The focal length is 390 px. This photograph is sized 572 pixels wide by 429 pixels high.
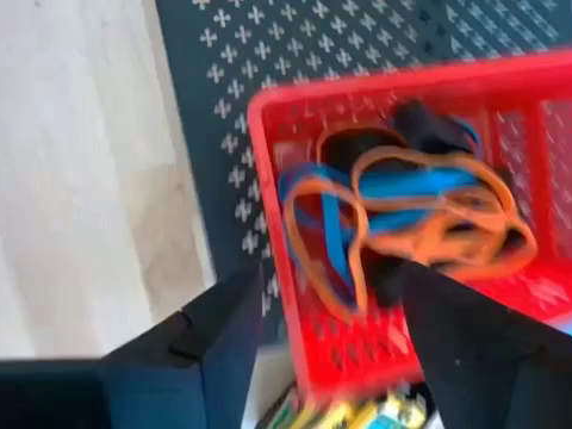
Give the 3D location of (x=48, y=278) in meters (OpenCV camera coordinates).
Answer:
(-0.187, 0.050, 0.311)

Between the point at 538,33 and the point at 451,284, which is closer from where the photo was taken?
the point at 451,284

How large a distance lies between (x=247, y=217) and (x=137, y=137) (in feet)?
0.584

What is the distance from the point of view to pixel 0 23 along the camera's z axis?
289mm

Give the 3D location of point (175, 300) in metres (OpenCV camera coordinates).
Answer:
(-0.093, 0.073, 0.333)

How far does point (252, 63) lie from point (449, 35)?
10.6cm

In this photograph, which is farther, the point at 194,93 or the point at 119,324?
the point at 119,324

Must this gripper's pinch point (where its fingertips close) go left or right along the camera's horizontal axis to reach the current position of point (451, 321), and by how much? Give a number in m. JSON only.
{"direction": "right", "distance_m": 0.019}

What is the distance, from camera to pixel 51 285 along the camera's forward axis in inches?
12.27

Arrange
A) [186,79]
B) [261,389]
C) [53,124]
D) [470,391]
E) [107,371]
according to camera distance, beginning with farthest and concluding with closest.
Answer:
[261,389], [53,124], [186,79], [470,391], [107,371]

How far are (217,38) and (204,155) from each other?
53 mm

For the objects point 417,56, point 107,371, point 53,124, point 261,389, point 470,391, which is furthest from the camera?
point 261,389

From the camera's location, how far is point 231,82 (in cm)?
17.8

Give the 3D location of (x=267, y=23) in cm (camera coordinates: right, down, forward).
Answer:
(-0.8, -8.9, 17.9)

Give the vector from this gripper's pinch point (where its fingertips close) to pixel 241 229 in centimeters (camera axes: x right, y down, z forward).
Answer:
(-3.5, -1.1, 7.5)

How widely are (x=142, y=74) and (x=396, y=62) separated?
21.0 cm

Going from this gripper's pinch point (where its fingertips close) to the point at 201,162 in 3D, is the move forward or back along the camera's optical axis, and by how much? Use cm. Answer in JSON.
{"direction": "forward", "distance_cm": 6.9}

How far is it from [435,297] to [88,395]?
70 millimetres

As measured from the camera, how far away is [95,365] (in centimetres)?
3.5

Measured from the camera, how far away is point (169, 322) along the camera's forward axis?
0.229 feet

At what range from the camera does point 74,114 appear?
11.98 inches

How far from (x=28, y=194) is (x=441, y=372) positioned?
0.323 meters

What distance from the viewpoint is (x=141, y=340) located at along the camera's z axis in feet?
0.210

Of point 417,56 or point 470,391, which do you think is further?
point 417,56

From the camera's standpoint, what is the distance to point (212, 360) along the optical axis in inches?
2.48

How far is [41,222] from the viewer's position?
12.04 inches

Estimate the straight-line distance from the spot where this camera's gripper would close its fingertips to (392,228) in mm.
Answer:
74
